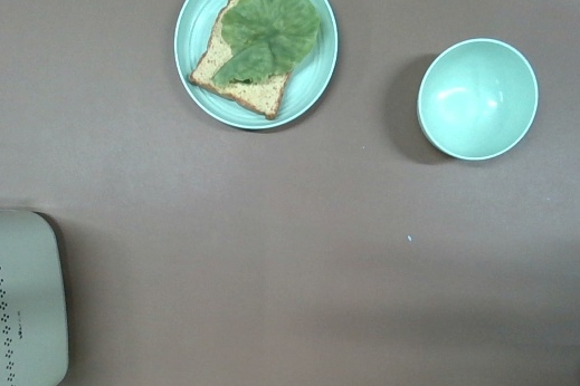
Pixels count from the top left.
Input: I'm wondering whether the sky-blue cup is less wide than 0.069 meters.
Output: No.
